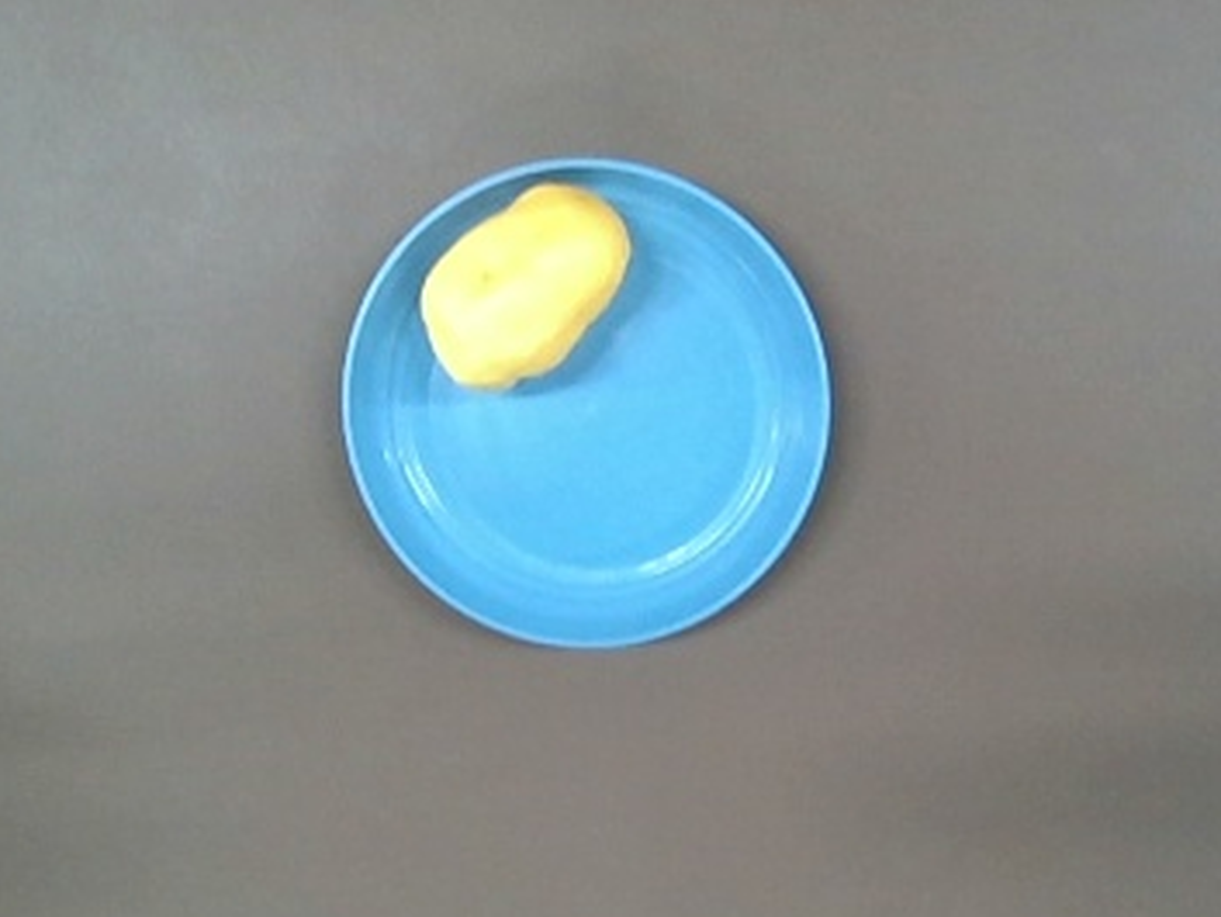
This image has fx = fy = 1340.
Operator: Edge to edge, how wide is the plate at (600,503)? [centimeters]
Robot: ~20.0 cm
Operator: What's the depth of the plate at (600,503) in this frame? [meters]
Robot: ~0.568 m
